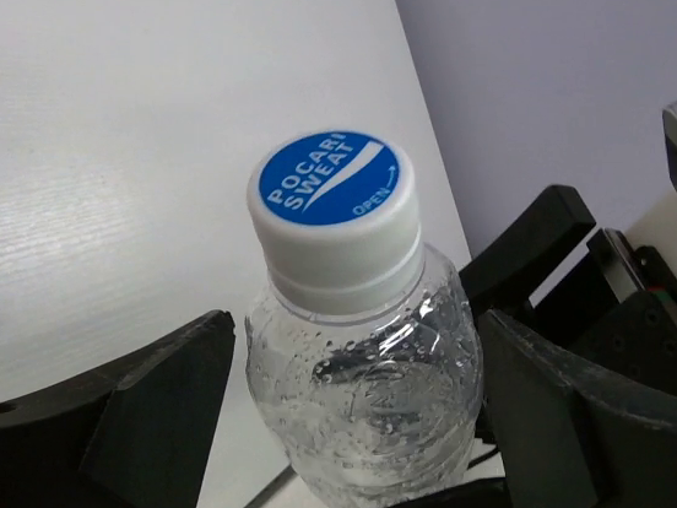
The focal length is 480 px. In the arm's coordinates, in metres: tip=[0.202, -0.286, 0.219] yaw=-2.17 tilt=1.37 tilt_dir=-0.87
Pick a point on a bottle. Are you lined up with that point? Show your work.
Bottle: pixel (363, 368)
Going straight down, the gripper lands at: (72, 373)
Gap right in the image ≈ -0.007 m (measured in the arm's xy plane; from this camera angle, the point appears right of the landing spot)
Gap up in the image ≈ -0.016 m
Image right, in the arm's axes = (cos(yaw), sin(yaw)) = (cos(-2.17), sin(-2.17)) = (-0.564, -0.826)
Image up, in the arm's axes = (-sin(yaw), cos(yaw)) = (0.826, -0.564)
Move = gap right × image right + gap up × image up = -0.007 × (-0.564, -0.826) + (-0.016) × (0.826, -0.564) = (-0.009, 0.015) m
Target = tip + move = (0.202, -0.286) + (-0.009, 0.015) = (0.193, -0.271) m
Length of the move = √((-0.009)² + 0.015²) = 0.017 m
Lined up (within 0.02 m)? 0.017 < 0.02, so yes
